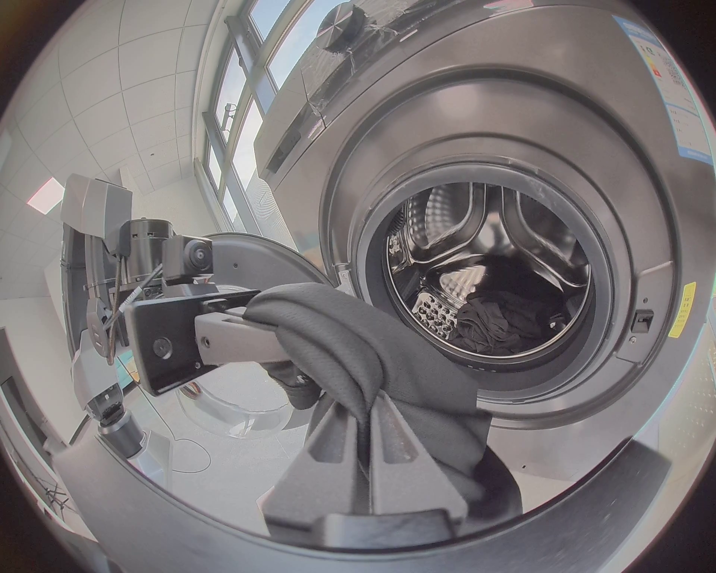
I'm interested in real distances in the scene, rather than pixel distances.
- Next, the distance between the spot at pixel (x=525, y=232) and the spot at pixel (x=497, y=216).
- 2.8in.
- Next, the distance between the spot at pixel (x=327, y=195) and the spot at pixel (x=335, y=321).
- 8.8in.
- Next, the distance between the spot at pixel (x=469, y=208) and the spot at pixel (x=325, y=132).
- 13.7in.
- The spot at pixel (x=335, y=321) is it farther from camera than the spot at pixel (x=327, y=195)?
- Nope.
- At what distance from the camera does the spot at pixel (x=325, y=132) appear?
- 7.5in.
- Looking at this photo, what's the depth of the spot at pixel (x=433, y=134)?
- 5.2in.
